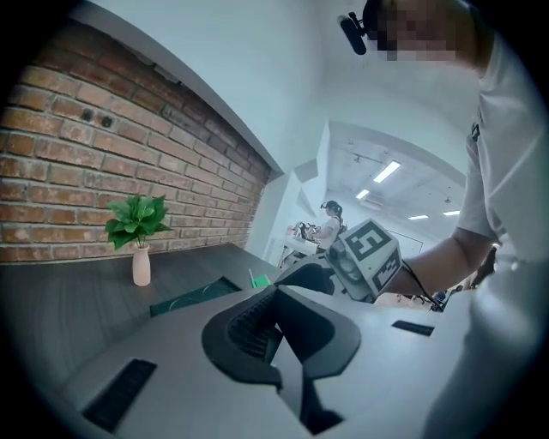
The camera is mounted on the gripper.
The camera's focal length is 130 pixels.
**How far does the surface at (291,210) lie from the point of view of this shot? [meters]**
1.41 meters

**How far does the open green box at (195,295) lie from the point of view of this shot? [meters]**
0.28 meters

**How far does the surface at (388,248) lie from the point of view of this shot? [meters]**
0.13 meters

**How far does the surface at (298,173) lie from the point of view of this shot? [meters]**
1.20 meters

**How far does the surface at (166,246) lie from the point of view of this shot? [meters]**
0.50 meters

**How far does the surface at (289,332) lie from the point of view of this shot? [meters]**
0.08 meters

